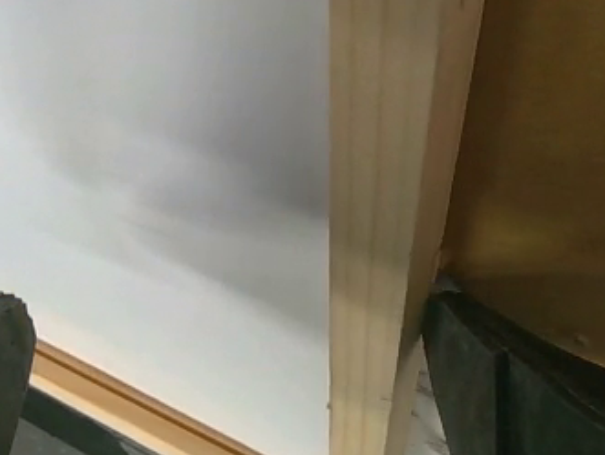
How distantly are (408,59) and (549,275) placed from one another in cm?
5.9

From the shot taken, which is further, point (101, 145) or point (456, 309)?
point (101, 145)

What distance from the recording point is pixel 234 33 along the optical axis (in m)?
0.129

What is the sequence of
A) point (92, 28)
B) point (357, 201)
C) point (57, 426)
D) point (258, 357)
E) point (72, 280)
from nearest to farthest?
point (357, 201)
point (92, 28)
point (258, 357)
point (72, 280)
point (57, 426)

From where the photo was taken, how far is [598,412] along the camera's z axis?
8.5cm

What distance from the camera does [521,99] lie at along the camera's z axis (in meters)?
0.113

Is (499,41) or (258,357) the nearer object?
(499,41)

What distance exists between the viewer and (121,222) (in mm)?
190

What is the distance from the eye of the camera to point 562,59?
0.105m

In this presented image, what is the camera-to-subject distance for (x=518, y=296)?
145 millimetres

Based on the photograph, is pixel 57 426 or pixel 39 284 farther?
pixel 57 426

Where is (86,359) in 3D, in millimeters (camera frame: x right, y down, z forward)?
(-83, 51, 272)

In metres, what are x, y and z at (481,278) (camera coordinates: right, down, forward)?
(0.035, 0.010, 0.146)

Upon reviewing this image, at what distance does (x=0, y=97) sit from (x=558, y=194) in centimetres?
13.4

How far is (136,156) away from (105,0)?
1.59 inches

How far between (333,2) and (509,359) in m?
0.056

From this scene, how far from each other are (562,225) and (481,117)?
25 millimetres

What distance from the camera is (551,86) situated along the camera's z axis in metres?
0.109

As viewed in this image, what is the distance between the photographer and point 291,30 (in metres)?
0.123

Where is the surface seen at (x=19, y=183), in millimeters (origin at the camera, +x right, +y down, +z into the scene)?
(-82, -13, 203)

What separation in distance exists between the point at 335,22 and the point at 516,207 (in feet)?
0.168

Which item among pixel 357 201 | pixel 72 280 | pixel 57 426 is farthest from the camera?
pixel 57 426

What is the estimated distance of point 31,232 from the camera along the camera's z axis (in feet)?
0.724
